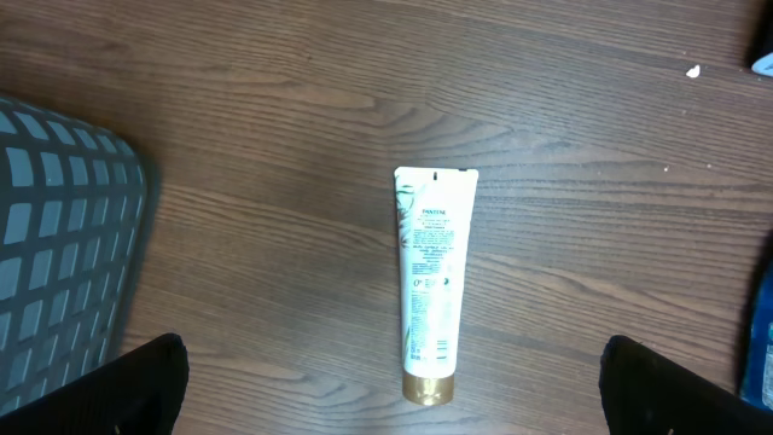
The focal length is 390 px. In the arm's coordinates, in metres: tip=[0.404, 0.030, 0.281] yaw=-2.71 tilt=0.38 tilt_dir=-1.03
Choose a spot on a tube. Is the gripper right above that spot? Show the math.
Tube: pixel (436, 191)
Where the gripper would land: (400, 234)
Offset right in the picture ≈ 0.033 m
Offset up in the picture ≈ 0.039 m
Picture right, in the arm's axes = (cos(yaw), sin(yaw)) = (cos(-2.71), sin(-2.71)) = (-0.908, -0.418)
Picture up, in the arm's axes = (-sin(yaw), cos(yaw)) = (0.418, -0.908)
Move = offset right * picture right + offset up * picture up = 0.033 * (-0.908, -0.418) + 0.039 * (0.418, -0.908) = (-0.014, -0.049) m
Goal = tip + move = (0.404, 0.030) + (-0.014, -0.049) = (0.390, -0.019) m
Length of the move = sqrt((-0.014)^2 + (-0.049)^2) = 0.051 m
Lined up (within 0.02 m)? 0.051 >= 0.02, so no
